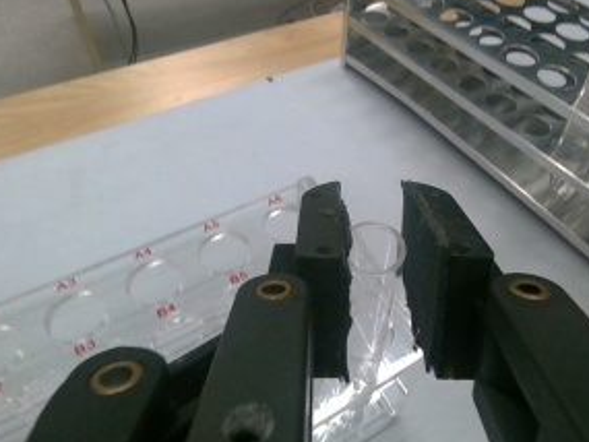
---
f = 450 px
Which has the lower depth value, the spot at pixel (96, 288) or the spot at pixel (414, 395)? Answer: The spot at pixel (96, 288)
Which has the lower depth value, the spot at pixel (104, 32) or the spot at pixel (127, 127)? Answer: The spot at pixel (127, 127)
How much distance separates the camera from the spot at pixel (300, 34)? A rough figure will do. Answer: 423 millimeters
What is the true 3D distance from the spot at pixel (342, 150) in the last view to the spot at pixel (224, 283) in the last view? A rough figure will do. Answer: 167 millimeters
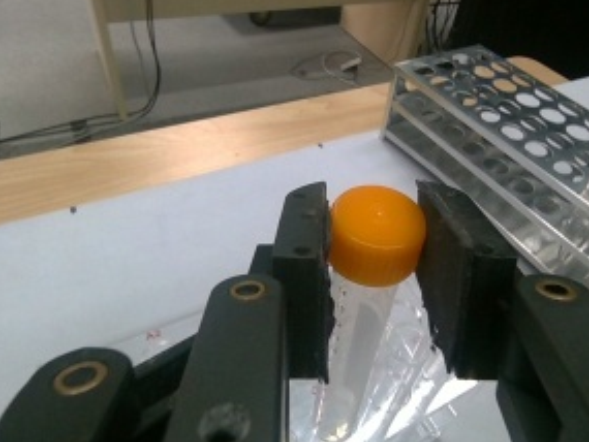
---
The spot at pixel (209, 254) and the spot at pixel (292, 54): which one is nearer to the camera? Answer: The spot at pixel (209, 254)
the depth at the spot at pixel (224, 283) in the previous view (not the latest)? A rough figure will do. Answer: 145 millimeters
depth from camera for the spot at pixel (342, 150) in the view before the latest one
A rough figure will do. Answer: 289 millimeters
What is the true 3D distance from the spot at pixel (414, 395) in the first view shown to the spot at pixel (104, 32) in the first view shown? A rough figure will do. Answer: 1902 millimeters
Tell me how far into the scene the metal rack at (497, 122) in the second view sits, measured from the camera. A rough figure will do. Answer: 303 millimeters
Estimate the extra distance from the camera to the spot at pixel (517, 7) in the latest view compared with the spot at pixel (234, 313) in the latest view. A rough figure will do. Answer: 1132 millimeters
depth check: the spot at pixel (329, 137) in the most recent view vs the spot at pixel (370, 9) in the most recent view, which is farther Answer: The spot at pixel (370, 9) in the most recent view
